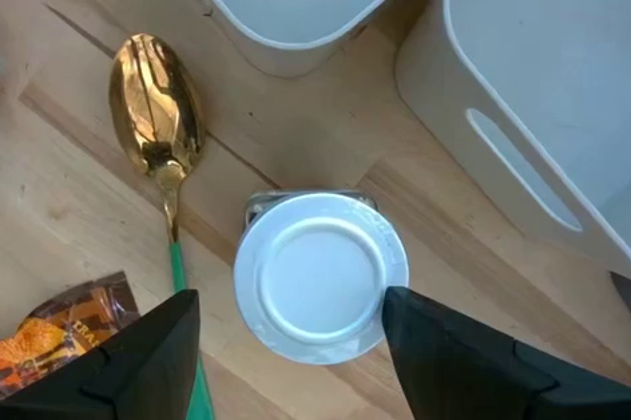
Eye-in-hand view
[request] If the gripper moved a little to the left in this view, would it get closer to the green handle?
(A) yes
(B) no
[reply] A
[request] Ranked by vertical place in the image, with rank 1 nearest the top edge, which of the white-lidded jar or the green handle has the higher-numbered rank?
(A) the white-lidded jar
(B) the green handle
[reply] B
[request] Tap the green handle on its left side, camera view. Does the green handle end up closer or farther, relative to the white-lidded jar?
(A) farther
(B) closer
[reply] B
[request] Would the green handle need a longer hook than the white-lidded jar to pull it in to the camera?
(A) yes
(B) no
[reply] A
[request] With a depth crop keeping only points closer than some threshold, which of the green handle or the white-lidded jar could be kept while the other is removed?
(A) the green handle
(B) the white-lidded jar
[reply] B
